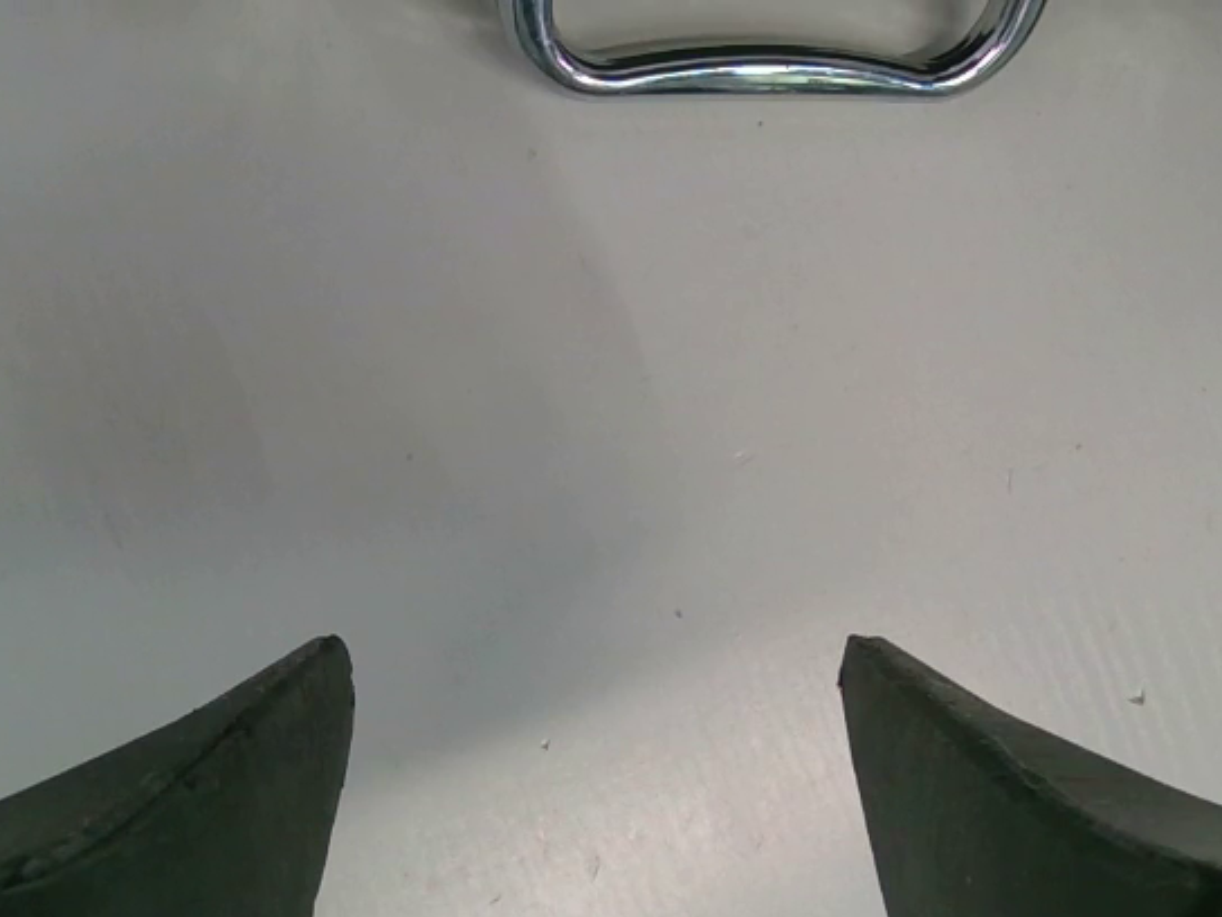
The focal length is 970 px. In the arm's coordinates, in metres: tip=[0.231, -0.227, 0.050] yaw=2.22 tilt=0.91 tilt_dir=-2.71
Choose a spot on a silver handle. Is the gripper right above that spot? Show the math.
Silver handle: pixel (670, 68)
Going straight down, the gripper lands at: (538, 632)
Offset right in the picture ≈ 0.025 m
Offset up in the picture ≈ 0.113 m
Picture right, in the arm's axes = (cos(yaw), sin(yaw)) = (cos(2.22), sin(2.22)) = (-0.605, 0.797)
Picture up, in the arm's axes = (-sin(yaw), cos(yaw)) = (-0.797, -0.605)
Move = offset right × picture right + offset up × picture up = 0.025 × (-0.605, 0.797) + 0.113 × (-0.797, -0.605) = (-0.105, -0.048) m
Goal = tip + move = (0.231, -0.227) + (-0.105, -0.048) = (0.126, -0.275) m
Distance to move = √((-0.105)² + (-0.048)²) = 0.115 m
Lined up (within 0.02 m)? 0.115 ≥ 0.02, so no
